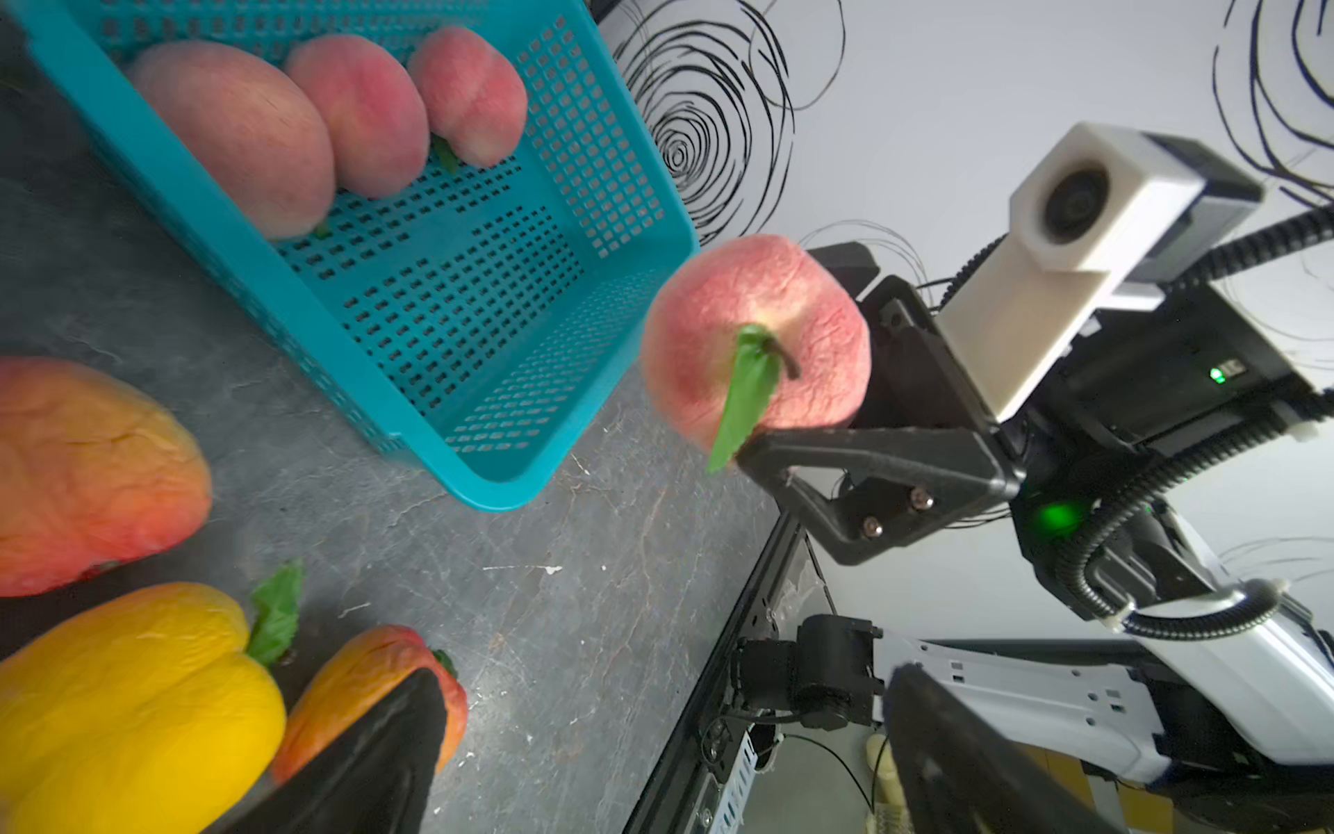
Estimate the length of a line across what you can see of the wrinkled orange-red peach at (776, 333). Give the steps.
True size ~ 7.4 cm
Opposite edges: (640, 359), (862, 318)
Apparent size = sqrt((862 - 640)**2 + (359 - 318)**2) = 226 px
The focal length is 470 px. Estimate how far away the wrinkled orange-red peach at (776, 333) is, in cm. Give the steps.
Depth = focal length * true size / apparent size = 470 * 7.4 / 226 = 15.4 cm
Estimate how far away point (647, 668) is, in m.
0.413
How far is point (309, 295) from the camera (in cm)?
17.2
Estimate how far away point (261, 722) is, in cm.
16.3
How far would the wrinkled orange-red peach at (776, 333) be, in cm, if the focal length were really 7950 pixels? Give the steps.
Depth = focal length * true size / apparent size = 7950 * 7.4 / 226 = 260.3 cm
